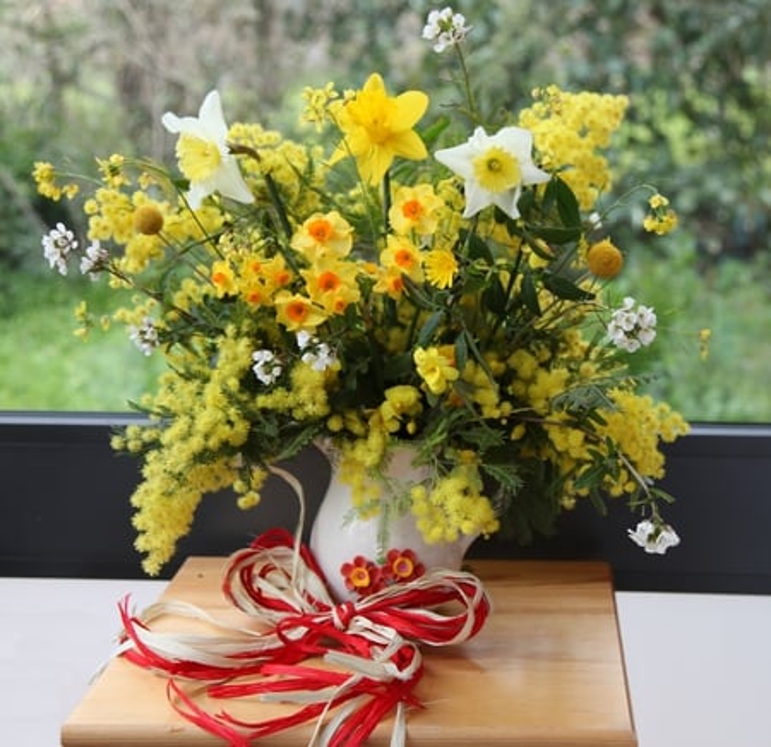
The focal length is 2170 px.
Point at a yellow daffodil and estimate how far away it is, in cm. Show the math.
Position in the image: (381, 129)
Endpoints: (358, 172), (406, 91)
Size in pixels = sqrt((406 - 358)^2 + (172 - 91)^2) = 94 px
Physical size: about 7.1 cm
Depth = focal length * physical size / size in pixels = 2170 * 7.1 / 94 = 163.9 cm
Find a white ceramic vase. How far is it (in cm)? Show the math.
Position in the image: (370, 531)
Endpoints: (310, 535), (473, 537)
Size in pixels = sqrt((473 - 310)^2 + (537 - 535)^2) = 163 px
Physical size: about 13.3 cm
Depth = focal length * physical size / size in pixels = 2170 * 13.3 / 163 = 177.1 cm
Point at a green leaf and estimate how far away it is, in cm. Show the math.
Position in the image: (566, 288)
Endpoints: (543, 278), (590, 298)
Size in pixels = sqrt((590 - 543)^2 + (298 - 278)^2) = 51 px
Physical size: about 3.9 cm
Depth = focal length * physical size / size in pixels = 2170 * 3.9 / 51 = 165.9 cm
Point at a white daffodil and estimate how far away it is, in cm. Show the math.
Position in the image: (208, 153)
Endpoints: (194, 117), (223, 196)
Size in pixels = sqrt((223 - 194)^2 + (196 - 117)^2) = 84 px
Physical size: about 6.4 cm
Depth = focal length * physical size / size in pixels = 2170 * 6.4 / 84 = 165.3 cm
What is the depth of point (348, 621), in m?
1.723
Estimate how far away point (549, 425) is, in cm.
173.8
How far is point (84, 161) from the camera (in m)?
2.165
